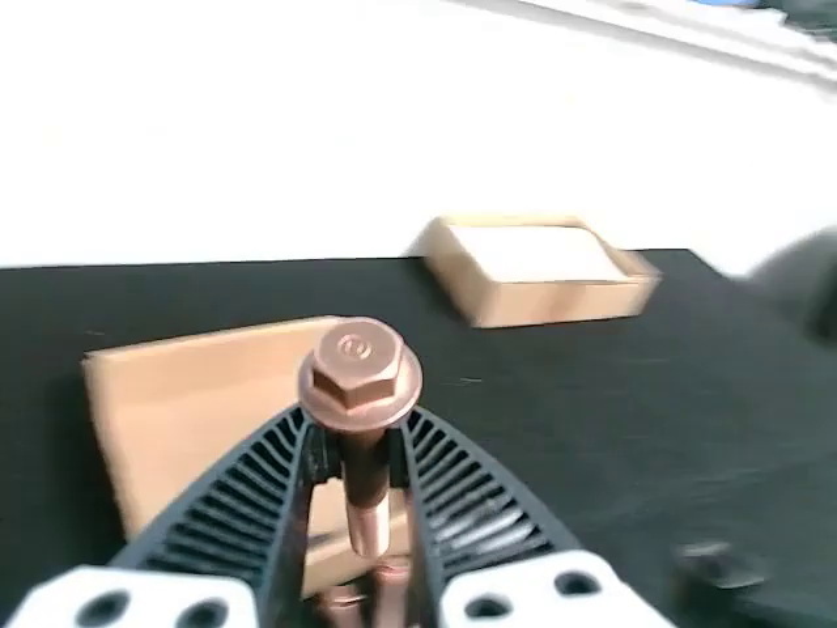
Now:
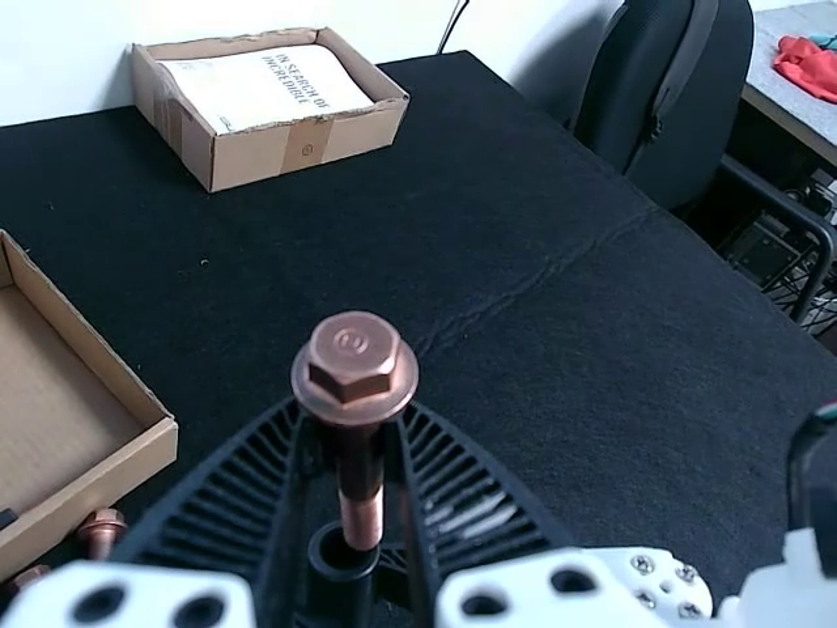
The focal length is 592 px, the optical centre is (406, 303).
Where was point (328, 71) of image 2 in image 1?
[587, 247]
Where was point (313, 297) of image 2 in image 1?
[560, 429]
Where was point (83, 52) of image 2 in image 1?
[406, 213]
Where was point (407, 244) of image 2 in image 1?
[646, 402]
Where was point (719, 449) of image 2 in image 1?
out of view
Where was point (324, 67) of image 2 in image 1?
[584, 244]
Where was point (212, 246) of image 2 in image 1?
[477, 370]
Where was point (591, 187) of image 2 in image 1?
out of view
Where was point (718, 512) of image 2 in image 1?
out of view
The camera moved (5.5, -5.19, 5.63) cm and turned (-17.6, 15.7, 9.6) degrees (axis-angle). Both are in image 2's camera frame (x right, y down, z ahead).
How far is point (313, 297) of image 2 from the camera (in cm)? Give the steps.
Match in image 1: (560, 429)
Lens distortion: small
Corrected for the turn = (560, 429) rotated by (17.6, -15.7, -9.6) degrees = (396, 231)
Disparity in x = 396 - 313 = 83 px
Pixels from centre = 396 - 406 = -10 px
Depth = (focal length · move right - pixels from centre · move ahead) / disparity = (592 · 5.5 - (-10) · 5.63) / 83 = (3256 - (-56.3)) / 83 = 3312.3 / 83 = 39.9 cm
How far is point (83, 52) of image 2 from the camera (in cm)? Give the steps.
Match in image 1: (406, 213)
Lens distortion: small
Corrected for the turn = (406, 213) rotated by (17.6, -15.7, -9.6) degrees = (195, 18)
Disparity in x = 195 - 83 = 112 px
Pixels from centre = 195 - 406 = -211 px
Depth = (focal length · move right - pixels from centre · move ahead) / disparity = (592 · 5.5 - (-211) · 5.63) / 112 = (3256 - (-1187.93)) / 112 = 4443.93 / 112 = 39.7 cm
